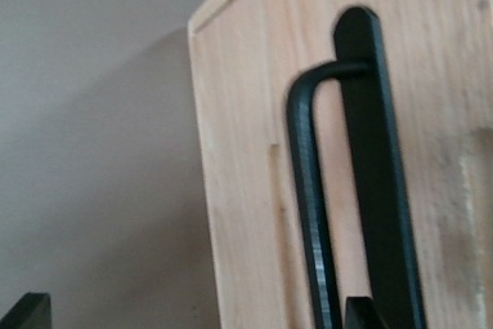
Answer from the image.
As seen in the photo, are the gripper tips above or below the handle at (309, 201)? below
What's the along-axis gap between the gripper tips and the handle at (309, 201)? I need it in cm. 0.7
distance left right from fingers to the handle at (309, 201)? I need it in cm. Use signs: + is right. 3.8
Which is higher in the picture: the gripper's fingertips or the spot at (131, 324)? the gripper's fingertips
